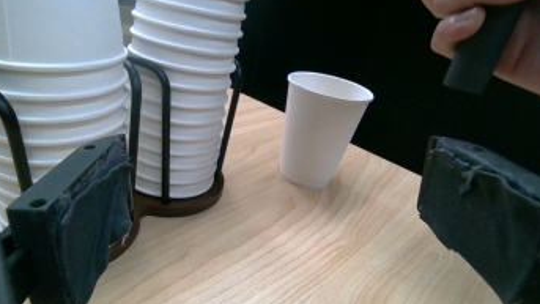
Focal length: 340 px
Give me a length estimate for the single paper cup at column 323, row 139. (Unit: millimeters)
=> Roughly 130 millimeters.
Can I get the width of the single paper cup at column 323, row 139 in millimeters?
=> Close to 71 millimeters.
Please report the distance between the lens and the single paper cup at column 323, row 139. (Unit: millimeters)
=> The single paper cup at column 323, row 139 sits about 342 millimeters away.
